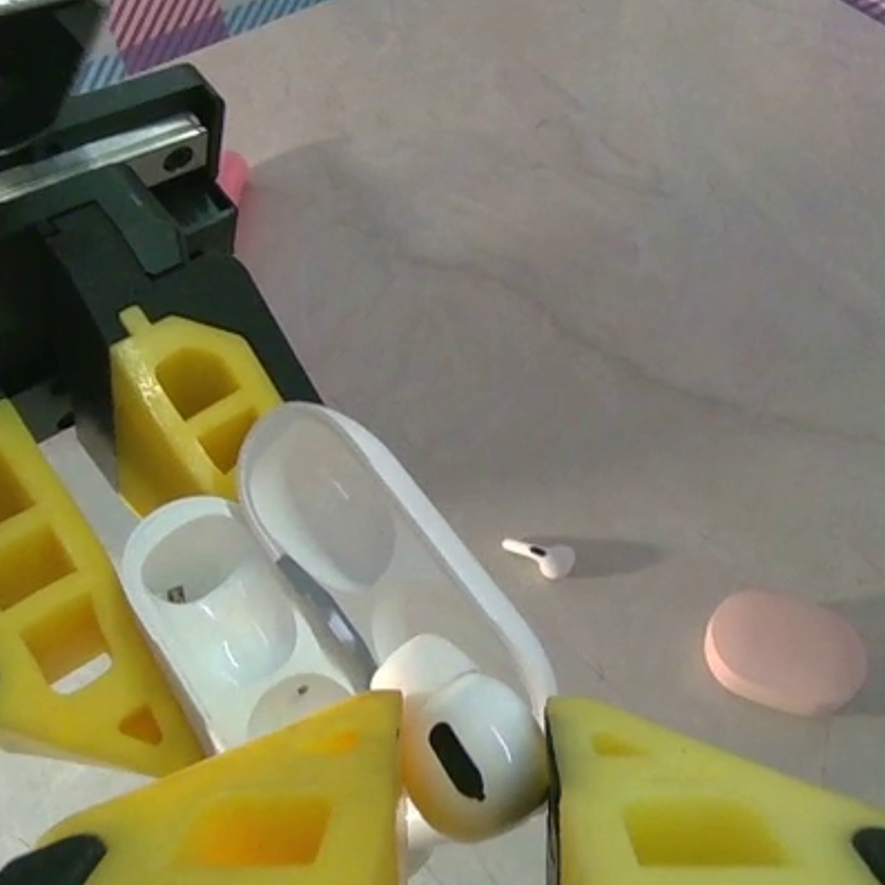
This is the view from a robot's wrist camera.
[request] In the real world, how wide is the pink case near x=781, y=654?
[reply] 6.0 centimeters
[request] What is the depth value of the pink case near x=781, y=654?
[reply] 33.6 centimeters
